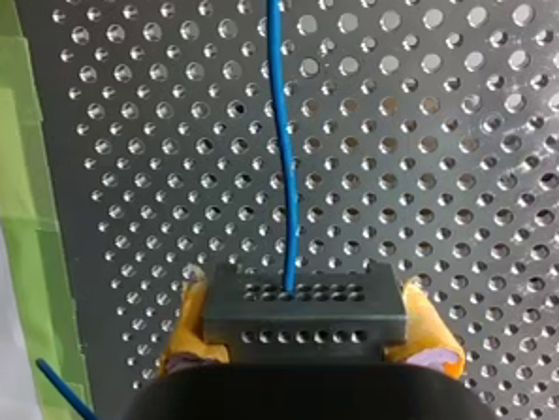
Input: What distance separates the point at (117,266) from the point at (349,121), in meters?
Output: My estimate is 0.172 meters.
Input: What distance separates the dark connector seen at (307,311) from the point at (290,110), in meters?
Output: My estimate is 0.199 meters.
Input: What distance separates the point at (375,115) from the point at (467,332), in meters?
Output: My estimate is 0.141 meters.
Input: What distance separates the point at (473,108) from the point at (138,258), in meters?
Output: My estimate is 0.213 meters.
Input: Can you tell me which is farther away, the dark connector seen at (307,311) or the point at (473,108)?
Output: The point at (473,108) is deeper.
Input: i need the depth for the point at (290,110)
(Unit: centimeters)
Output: About 29.8 centimeters from the camera.
